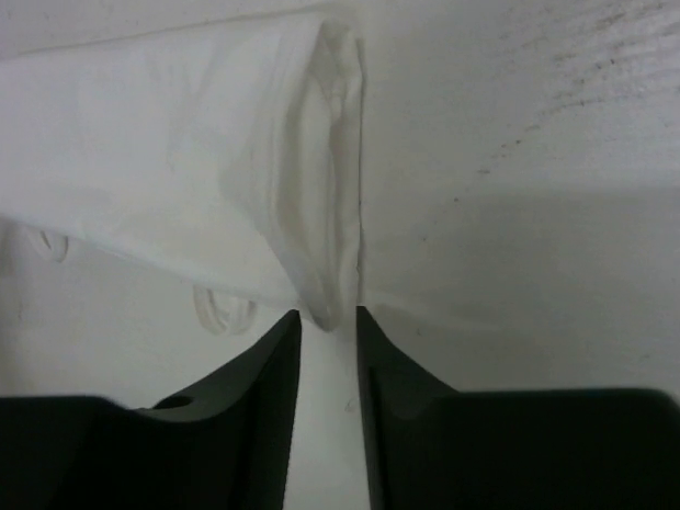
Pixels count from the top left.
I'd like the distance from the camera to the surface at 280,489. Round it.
10 centimeters

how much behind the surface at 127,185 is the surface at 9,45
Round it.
7 centimeters

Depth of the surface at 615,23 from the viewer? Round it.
10 centimeters

